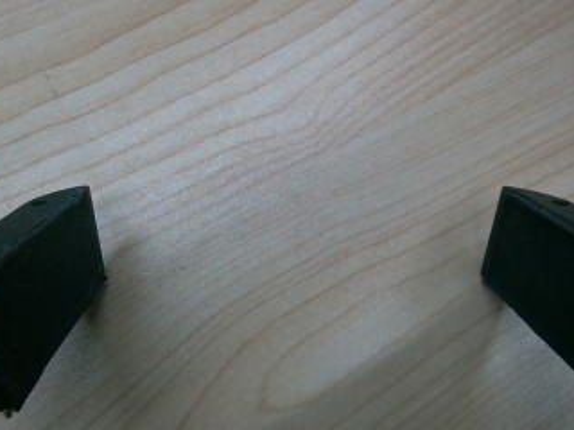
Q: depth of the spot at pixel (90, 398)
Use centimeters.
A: Its depth is about 9.1 cm.
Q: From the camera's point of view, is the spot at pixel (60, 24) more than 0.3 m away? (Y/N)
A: N
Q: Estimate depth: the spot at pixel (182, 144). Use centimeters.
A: Around 11.6 cm.
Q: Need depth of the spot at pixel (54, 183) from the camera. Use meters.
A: Its depth is about 0.109 m.
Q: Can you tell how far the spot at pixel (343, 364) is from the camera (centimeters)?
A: About 9.8 cm.
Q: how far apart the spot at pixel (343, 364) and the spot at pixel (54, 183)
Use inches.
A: About 3.7 in, straight-line.
